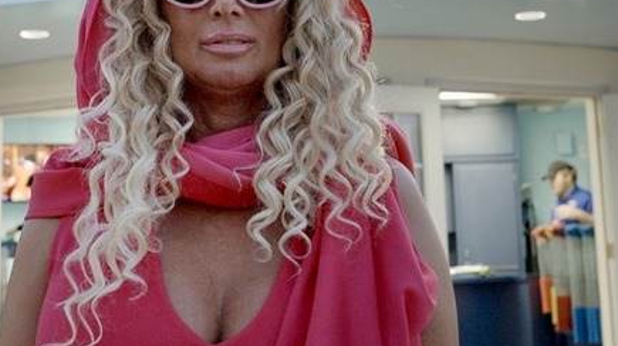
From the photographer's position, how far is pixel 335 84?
1.02 meters

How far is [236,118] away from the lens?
1.06 m

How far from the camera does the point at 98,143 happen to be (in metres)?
1.00

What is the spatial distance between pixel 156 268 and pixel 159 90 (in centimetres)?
24

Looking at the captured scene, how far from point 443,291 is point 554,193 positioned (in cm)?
774

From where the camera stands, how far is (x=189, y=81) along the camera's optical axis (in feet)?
3.43

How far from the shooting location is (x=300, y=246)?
0.95m

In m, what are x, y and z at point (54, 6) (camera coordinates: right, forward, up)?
(-1.50, 4.70, 0.99)

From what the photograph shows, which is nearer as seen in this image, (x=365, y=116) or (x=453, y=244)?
(x=365, y=116)

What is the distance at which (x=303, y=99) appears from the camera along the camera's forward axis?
39.5 inches

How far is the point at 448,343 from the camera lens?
1.03 metres

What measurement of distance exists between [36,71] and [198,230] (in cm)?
567

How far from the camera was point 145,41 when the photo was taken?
3.50 ft

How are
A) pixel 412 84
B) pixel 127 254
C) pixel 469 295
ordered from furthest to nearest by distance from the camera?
pixel 469 295, pixel 412 84, pixel 127 254

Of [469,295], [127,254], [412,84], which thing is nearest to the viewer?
[127,254]

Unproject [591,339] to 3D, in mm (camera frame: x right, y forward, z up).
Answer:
(2366, 7198, -1403)

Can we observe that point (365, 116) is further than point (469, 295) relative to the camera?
No

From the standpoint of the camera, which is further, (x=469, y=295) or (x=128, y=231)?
(x=469, y=295)

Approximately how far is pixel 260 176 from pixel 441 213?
497cm

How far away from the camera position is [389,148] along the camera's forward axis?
3.65 ft

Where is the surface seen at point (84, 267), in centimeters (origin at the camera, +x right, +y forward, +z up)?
(-26, 93, -11)

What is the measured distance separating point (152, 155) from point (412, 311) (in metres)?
0.35

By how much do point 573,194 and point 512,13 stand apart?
2.76 m
